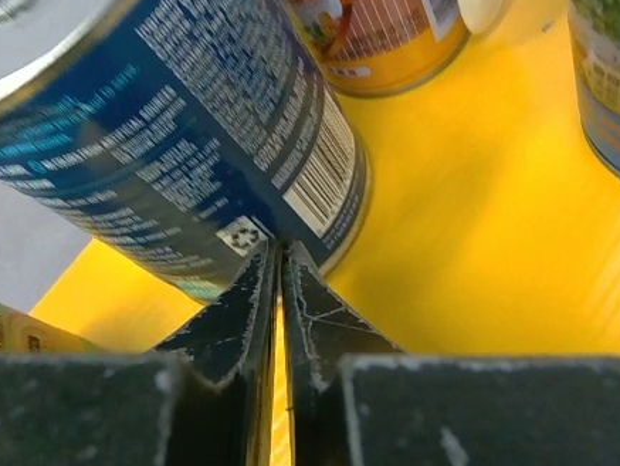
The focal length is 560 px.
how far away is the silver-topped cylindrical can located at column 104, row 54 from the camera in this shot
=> About 9.7 cm.
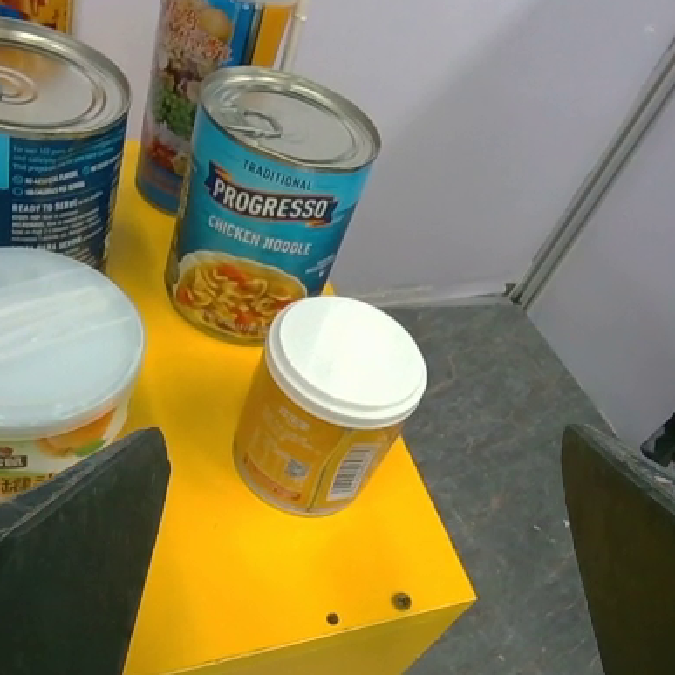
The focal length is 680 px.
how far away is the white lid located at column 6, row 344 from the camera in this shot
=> About 20.0 cm.
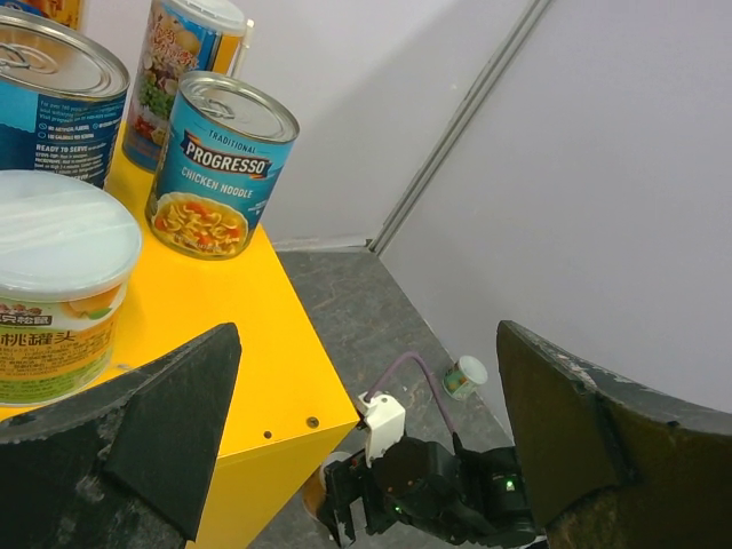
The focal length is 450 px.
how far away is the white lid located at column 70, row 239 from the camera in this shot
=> About 18.7 cm.
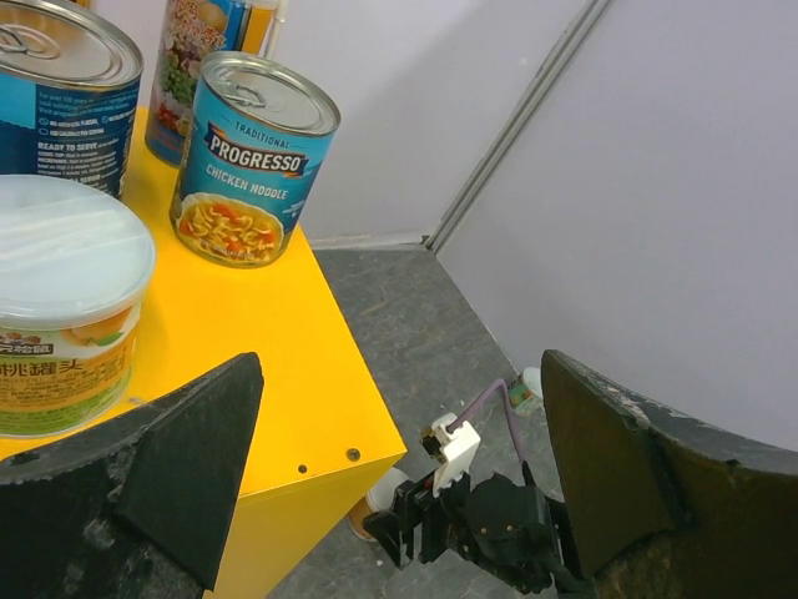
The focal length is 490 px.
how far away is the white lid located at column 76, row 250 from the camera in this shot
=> About 18.1 cm.
